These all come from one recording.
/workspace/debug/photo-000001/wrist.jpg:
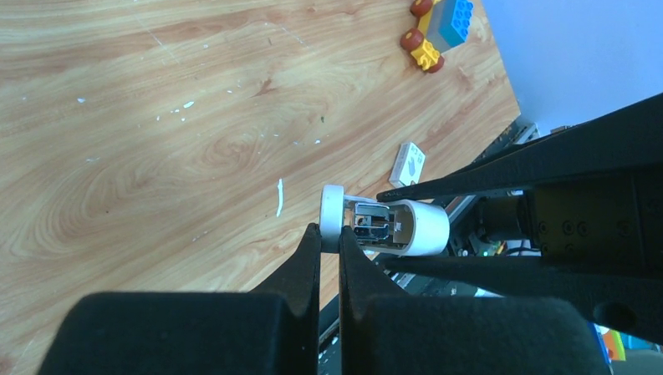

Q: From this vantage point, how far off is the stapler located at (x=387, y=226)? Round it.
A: 6 inches
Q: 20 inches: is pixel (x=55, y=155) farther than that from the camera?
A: no
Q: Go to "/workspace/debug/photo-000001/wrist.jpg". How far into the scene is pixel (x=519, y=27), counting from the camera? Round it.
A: 25 inches
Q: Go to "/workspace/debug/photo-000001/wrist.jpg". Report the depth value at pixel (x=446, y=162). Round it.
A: 20 inches
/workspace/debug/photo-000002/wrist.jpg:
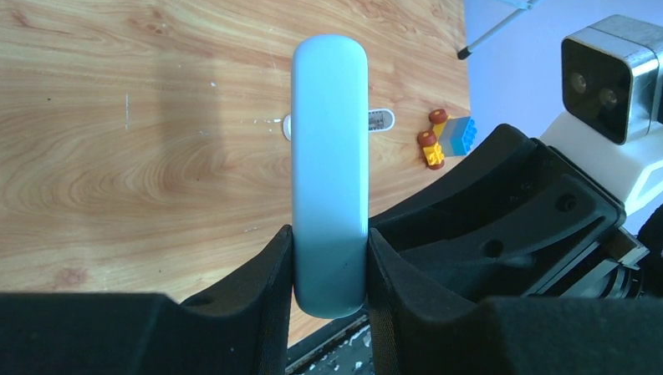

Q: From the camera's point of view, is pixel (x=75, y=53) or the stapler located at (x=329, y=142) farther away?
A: pixel (x=75, y=53)
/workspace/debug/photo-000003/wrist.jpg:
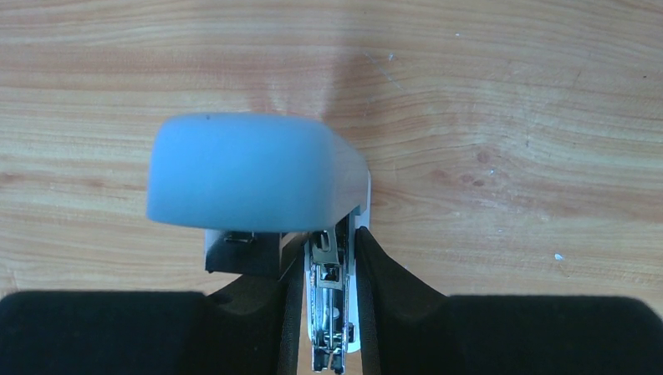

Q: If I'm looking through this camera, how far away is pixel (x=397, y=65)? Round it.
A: 6 inches
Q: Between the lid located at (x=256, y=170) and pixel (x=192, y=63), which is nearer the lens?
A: the lid located at (x=256, y=170)
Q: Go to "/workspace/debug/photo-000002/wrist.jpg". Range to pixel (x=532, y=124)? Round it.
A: 29 inches
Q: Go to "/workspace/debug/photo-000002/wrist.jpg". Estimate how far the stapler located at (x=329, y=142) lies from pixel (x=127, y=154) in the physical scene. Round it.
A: 7 inches
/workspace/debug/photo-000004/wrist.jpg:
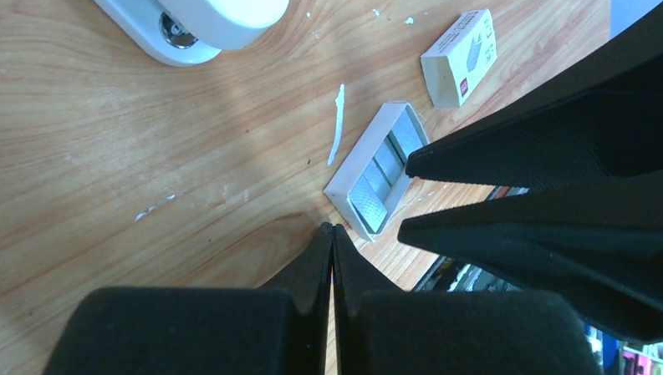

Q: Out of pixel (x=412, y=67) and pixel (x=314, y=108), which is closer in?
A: pixel (x=314, y=108)
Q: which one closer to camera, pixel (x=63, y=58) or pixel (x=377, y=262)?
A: pixel (x=63, y=58)
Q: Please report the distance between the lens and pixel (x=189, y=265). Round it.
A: 4 inches
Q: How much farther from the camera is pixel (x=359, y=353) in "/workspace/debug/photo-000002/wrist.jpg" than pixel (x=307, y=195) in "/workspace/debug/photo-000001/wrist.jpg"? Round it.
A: 3 inches
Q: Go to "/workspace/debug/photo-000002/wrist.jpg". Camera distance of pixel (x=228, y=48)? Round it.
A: 11 inches
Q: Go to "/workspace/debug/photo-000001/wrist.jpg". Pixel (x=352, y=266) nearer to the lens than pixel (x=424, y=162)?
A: yes
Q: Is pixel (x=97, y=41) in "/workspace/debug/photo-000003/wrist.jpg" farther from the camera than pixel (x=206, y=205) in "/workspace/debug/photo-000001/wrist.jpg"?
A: no
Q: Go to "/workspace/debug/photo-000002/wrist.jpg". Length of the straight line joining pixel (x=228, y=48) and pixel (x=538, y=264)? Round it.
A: 10 inches
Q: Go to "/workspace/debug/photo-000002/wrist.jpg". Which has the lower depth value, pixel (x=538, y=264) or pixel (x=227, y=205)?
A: pixel (x=538, y=264)
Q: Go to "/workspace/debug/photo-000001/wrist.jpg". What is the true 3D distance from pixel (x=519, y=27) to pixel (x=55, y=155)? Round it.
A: 28 inches
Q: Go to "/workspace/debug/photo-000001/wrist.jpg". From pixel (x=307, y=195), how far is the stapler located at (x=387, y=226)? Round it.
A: 8 inches
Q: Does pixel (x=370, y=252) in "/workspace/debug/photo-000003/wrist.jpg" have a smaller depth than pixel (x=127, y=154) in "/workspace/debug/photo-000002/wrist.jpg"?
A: yes
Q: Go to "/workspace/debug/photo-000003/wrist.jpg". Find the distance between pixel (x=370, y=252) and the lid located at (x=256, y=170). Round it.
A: 2 inches
